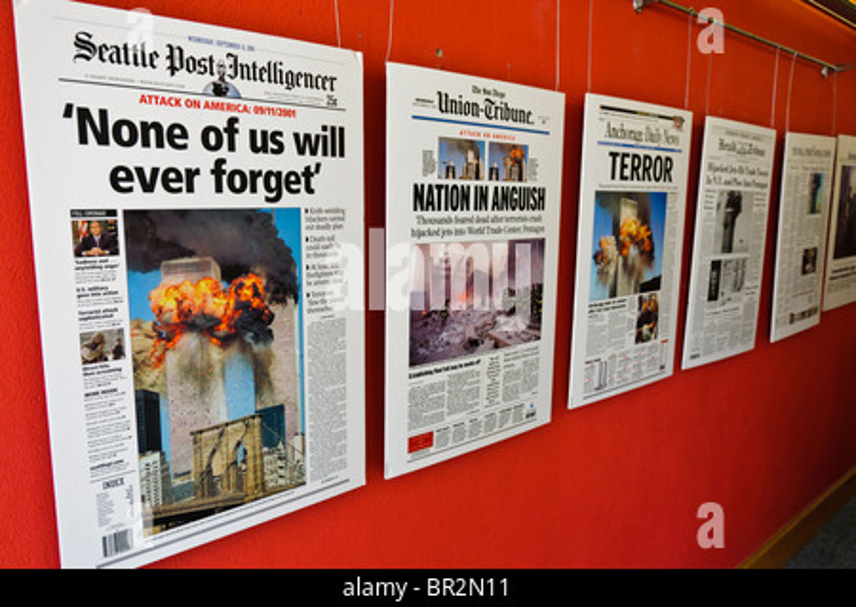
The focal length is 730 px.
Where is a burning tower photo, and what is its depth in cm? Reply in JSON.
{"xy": [217, 351], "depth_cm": 77.1}
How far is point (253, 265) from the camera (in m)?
0.786
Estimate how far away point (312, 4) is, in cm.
81.0
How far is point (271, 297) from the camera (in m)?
0.802
